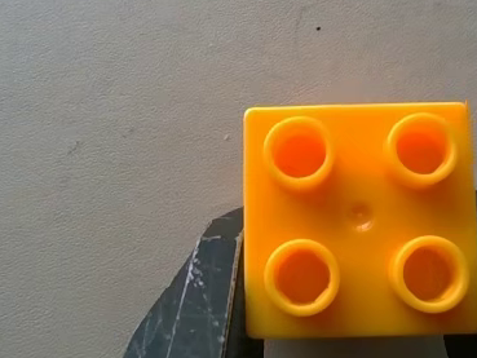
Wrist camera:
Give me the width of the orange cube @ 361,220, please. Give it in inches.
The orange cube @ 361,220: about 1.3 in.

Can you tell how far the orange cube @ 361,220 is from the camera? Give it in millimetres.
It's roughly 76 mm from the lens.

